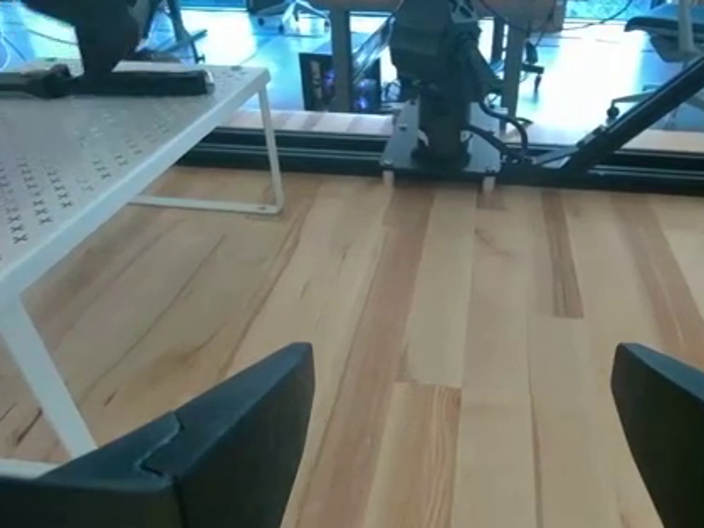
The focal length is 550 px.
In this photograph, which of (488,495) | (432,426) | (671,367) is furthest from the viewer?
(432,426)

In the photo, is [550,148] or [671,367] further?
[550,148]

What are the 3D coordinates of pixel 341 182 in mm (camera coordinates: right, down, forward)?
(-9, -88, 600)

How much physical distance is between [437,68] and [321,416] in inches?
13.45

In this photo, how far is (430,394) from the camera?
1.122ft

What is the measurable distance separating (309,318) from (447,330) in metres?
0.103

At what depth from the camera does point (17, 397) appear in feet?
1.219

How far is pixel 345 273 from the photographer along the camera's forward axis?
45.8cm

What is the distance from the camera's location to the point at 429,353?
1.222ft

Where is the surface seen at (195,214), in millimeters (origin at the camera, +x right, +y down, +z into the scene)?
(-150, -48, 557)

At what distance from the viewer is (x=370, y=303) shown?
423 millimetres

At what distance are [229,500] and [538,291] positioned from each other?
0.385 metres

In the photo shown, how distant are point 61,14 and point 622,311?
446 mm

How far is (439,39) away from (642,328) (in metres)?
0.309

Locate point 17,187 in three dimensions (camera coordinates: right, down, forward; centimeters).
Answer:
(-17.2, -4.0, 30.7)

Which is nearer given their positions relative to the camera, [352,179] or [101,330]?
[101,330]

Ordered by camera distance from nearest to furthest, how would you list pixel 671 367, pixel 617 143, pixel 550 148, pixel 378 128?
pixel 671 367 < pixel 617 143 < pixel 550 148 < pixel 378 128

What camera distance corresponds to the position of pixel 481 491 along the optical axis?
283 mm

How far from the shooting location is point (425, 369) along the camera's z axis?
36.1cm

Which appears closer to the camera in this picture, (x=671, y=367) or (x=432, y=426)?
(x=671, y=367)

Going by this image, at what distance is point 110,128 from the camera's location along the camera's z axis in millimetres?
373

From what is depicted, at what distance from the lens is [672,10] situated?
8.768ft

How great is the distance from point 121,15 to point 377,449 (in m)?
0.333
